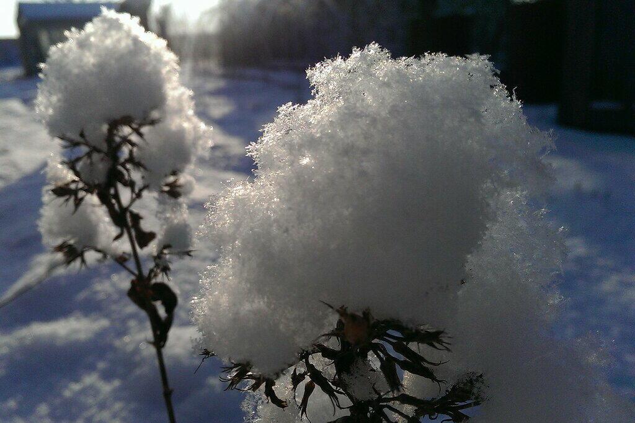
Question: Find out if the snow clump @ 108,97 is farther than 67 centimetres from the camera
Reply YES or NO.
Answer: NO

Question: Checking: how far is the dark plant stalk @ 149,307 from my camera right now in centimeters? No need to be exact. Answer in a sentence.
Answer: The distance from the camera to the dark plant stalk @ 149,307 is 33 centimetres.

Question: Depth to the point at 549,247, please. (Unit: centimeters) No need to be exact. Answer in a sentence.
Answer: From where the picture was taken, the point at 549,247 is about 22 centimetres away.

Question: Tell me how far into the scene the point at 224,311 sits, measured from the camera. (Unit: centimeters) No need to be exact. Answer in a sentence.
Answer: By my estimate, the point at 224,311 is 21 centimetres from the camera.

